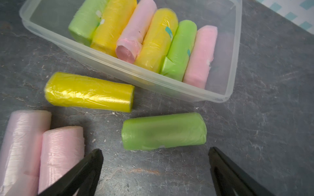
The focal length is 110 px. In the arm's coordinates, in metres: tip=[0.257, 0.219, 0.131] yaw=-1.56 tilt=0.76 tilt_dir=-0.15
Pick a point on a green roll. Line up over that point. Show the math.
Green roll: at (164, 131)
Where the gripper would land: (147, 144)
Gap right in the picture ≈ 0.027 m
Gap up in the picture ≈ 0.020 m
Picture right, in the arm's axes = (cos(yaw), sin(yaw)) = (cos(-1.56), sin(-1.56)) = (0.011, -1.000)
Picture up, in the arm's axes = (-sin(yaw), cos(yaw)) = (1.000, 0.011)
Move = gap right · picture right + gap up · picture up = 0.027 · (0.011, -1.000) + 0.020 · (1.000, 0.011) = (0.020, -0.027) m
New position = tip + move = (0.257, 0.219) + (0.020, -0.027) = (0.277, 0.192) m
Length of the move = √(0.020² + (-0.027)²) = 0.034 m
Lined up already (within 0.02 m)? 0.034 ≥ 0.02, so no
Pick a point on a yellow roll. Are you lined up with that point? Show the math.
Yellow roll: at (88, 92)
Where the gripper would land: (147, 144)
Gap right in the picture ≈ -0.095 m
Gap up in the picture ≈ 0.073 m
Picture right, in the arm's axes = (cos(yaw), sin(yaw)) = (cos(-1.56), sin(-1.56)) = (0.011, -1.000)
Picture up, in the arm's axes = (-sin(yaw), cos(yaw)) = (1.000, 0.011)
Move = gap right · picture right + gap up · picture up = -0.095 · (0.011, -1.000) + 0.073 · (1.000, 0.011) = (0.072, 0.096) m
New position = tip + move = (0.257, 0.219) + (0.072, 0.096) = (0.329, 0.315) m
Length of the move = √(0.072² + 0.096²) = 0.120 m
Lined up (within 0.02 m)? 0.120 ≥ 0.02, so no
